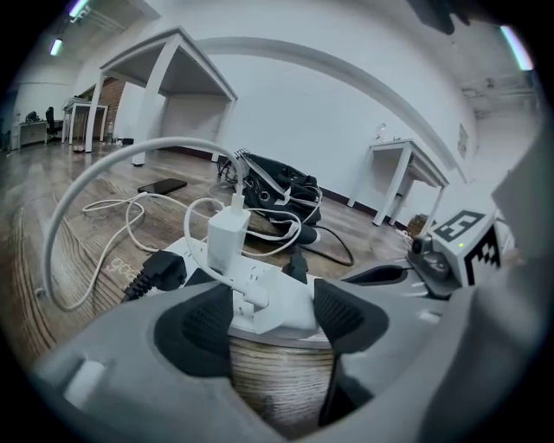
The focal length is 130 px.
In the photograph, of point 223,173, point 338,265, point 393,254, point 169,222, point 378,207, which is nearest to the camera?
point 169,222

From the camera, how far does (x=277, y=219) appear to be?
0.36 metres

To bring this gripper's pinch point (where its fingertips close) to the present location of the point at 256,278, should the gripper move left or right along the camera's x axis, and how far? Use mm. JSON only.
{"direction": "left", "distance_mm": 31}

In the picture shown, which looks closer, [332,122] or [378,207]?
[332,122]

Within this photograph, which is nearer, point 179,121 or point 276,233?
point 276,233

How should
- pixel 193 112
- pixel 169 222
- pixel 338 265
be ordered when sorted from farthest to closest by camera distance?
pixel 193 112 > pixel 338 265 > pixel 169 222

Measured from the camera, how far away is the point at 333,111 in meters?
1.07

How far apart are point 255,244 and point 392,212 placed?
2026 millimetres

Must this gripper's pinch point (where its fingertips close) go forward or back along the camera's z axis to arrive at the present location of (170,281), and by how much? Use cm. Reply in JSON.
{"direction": "back", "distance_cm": 2.1}

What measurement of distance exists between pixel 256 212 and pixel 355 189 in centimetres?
141.2

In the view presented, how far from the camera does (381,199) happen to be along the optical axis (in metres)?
1.39

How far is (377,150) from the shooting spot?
109.1 centimetres

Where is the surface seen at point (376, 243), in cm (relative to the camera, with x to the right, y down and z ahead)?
(46.2, 11.2, 51.1)

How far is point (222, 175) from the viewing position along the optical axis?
0.74m

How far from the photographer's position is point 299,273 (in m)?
0.14

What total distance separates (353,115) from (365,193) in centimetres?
90.1

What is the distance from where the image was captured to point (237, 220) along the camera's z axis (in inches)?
4.83

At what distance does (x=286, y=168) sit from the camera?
69.8 centimetres

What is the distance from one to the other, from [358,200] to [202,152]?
1927 millimetres

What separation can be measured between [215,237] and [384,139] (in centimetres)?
187.6

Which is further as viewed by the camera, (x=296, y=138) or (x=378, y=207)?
(x=378, y=207)

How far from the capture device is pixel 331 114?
1.09 meters

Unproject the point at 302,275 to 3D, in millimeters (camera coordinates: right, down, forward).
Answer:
(29, 63, 137)

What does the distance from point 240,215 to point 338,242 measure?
35.1cm

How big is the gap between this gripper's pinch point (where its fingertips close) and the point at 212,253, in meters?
0.07

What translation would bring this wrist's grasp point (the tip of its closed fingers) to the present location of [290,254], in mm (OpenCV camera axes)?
(19, 18, 144)

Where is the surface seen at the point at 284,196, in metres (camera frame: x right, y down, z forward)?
(0.021, -0.061, 0.352)
